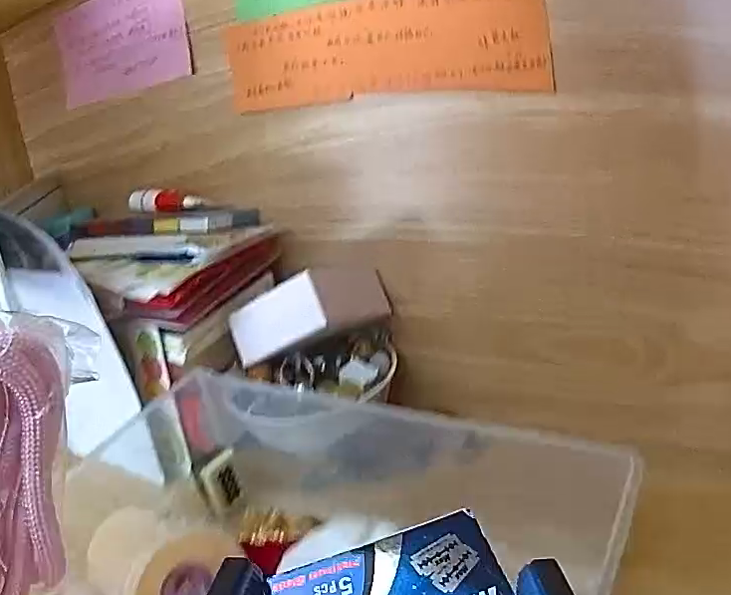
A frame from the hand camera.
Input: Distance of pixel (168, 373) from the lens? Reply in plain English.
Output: It's roughly 37.3 cm from the lens.
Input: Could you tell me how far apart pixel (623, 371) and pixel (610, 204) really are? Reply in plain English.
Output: It's about 10.2 cm.
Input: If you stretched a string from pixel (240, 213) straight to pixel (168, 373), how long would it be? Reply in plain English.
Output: Looks like 12.0 cm.
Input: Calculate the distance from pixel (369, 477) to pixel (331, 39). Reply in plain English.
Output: About 25.8 cm.
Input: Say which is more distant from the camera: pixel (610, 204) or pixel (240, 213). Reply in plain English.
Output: My answer is pixel (240, 213).
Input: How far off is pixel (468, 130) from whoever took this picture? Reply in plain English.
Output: It's 33.8 cm away.
